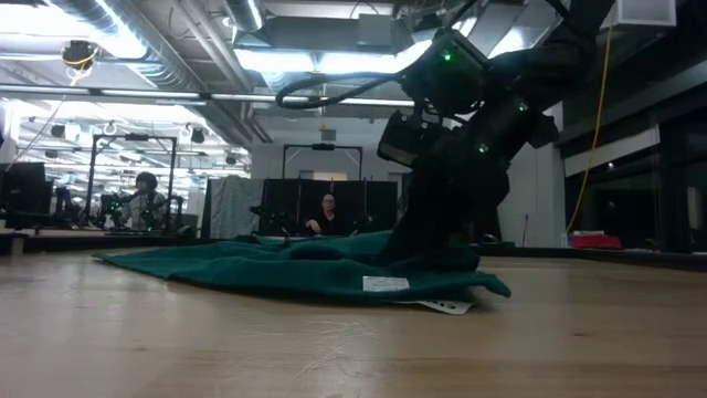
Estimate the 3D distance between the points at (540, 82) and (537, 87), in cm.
0.5
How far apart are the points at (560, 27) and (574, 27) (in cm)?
2.2
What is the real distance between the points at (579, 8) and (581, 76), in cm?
7.8
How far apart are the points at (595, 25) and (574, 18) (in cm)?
2.2
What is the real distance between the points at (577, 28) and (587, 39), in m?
0.016
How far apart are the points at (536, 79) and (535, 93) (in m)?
0.015
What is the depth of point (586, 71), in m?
0.337
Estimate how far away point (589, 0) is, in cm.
35.7
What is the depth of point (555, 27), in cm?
34.1
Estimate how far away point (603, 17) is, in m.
0.356
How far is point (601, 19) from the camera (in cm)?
35.5
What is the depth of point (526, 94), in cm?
35.9
